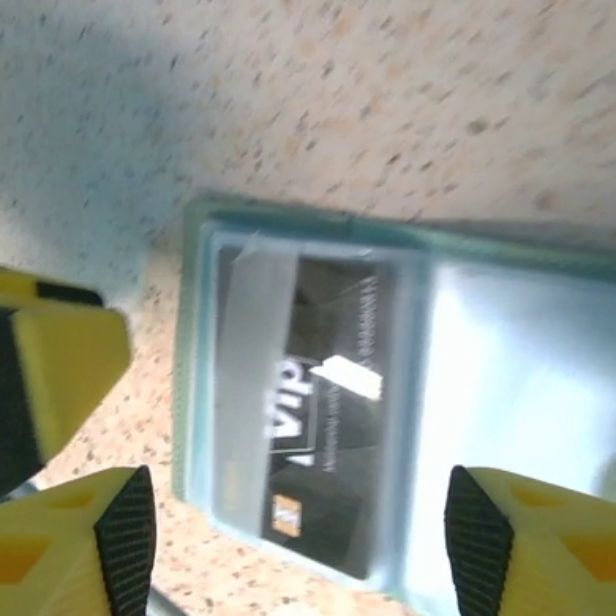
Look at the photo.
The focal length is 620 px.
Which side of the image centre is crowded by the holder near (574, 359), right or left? right
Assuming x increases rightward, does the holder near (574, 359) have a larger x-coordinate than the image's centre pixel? yes
